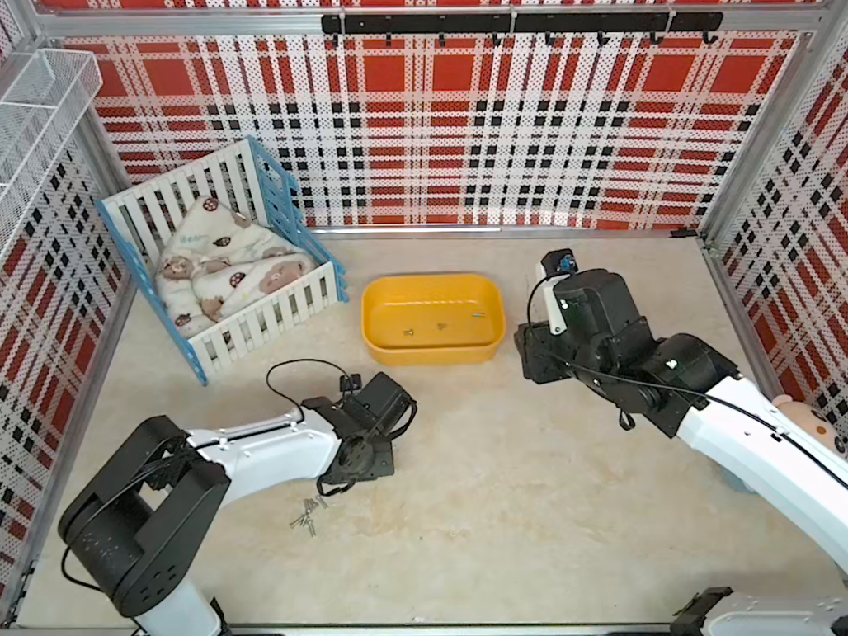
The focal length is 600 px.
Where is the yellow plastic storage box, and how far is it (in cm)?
(408, 319), 108.9 cm
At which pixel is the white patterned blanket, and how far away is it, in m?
(213, 259), 1.167 m
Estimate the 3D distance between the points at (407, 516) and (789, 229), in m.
0.807
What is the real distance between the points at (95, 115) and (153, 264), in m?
0.278
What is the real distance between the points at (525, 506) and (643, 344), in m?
0.407
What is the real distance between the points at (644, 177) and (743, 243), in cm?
22.9
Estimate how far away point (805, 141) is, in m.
1.001
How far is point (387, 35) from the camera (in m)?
0.906
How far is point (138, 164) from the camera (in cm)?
116.7
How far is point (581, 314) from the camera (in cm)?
58.1
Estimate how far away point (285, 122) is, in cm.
109.7
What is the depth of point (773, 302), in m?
1.086
